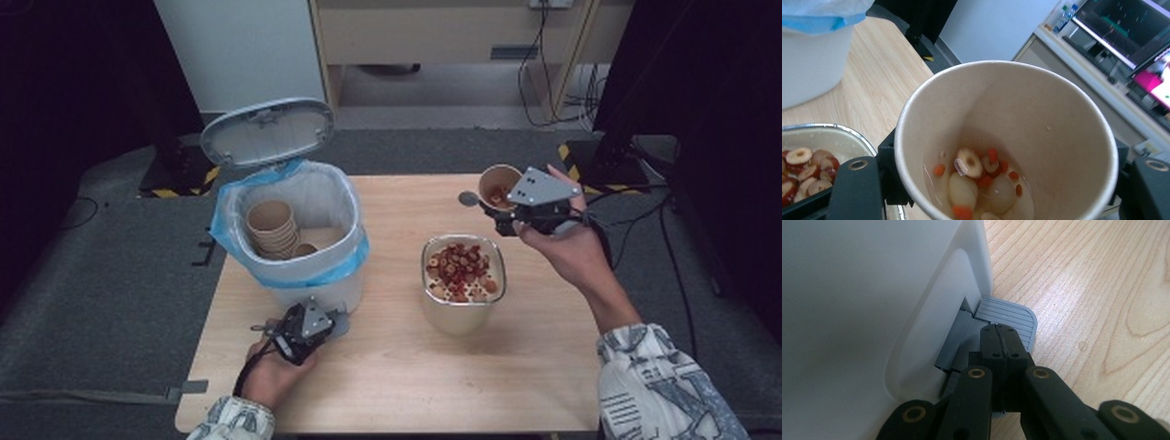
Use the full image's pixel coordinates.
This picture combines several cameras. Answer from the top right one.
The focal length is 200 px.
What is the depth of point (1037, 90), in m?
0.097
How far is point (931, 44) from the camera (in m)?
1.895
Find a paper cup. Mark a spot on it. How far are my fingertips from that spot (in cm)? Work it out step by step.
Where the fingertips would meet: at (990, 121), depth: about 11.2 cm
Paper cup: at (1005, 138), depth: about 13.3 cm
Ahead = object depth - fingertip depth = 13.3 - 11.2 = 2.1 cm
Right of the fingertips: about 1.1 cm
Down from the fingertips: about 1.2 cm
Total distance = sqrt(ahead^2 + right^2 + down^2) = sqrt(2.1^2 + 1.1^2 + 1.2^2) = 2.7 cm
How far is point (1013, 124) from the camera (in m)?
0.122
